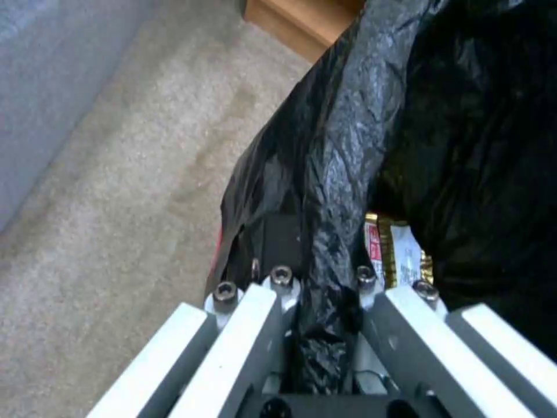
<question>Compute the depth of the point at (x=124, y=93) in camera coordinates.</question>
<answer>19.4 inches</answer>
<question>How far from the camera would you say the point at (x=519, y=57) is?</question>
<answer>6.6 inches</answer>
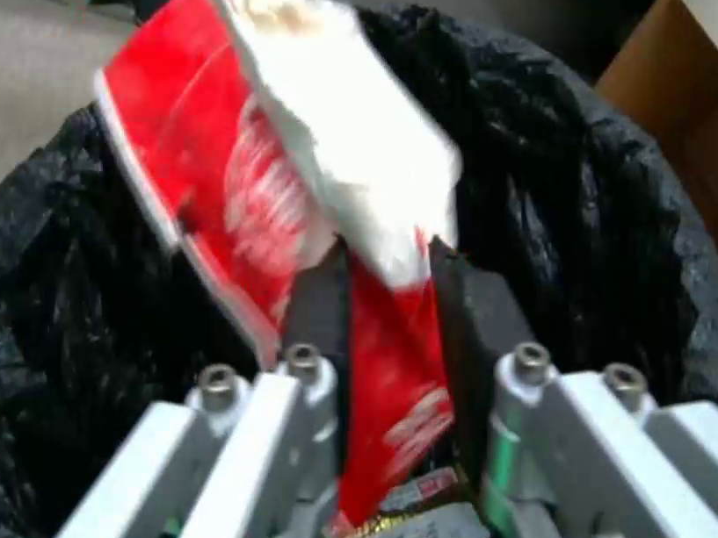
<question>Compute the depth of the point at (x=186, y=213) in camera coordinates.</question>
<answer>5.5 inches</answer>
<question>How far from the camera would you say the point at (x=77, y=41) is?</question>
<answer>23.0 inches</answer>
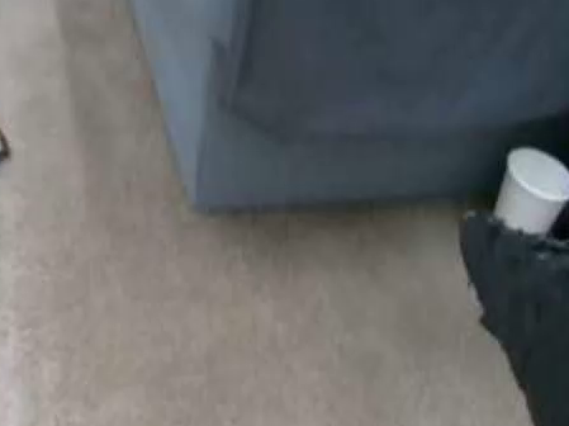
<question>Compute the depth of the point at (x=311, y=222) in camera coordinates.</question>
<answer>30.3 inches</answer>
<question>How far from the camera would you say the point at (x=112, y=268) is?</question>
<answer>25.5 inches</answer>
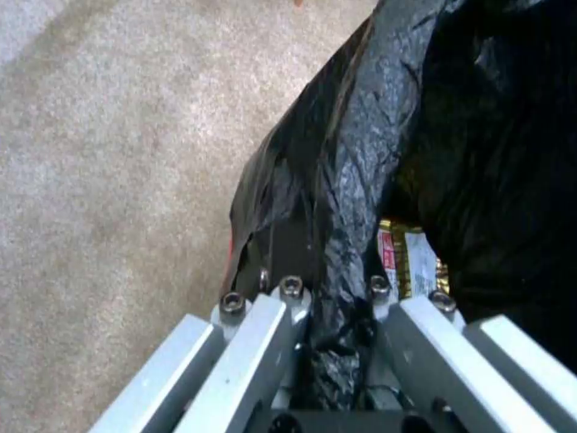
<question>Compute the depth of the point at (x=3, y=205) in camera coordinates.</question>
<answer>11.8 inches</answer>
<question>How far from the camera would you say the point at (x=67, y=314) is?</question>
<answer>11.6 inches</answer>
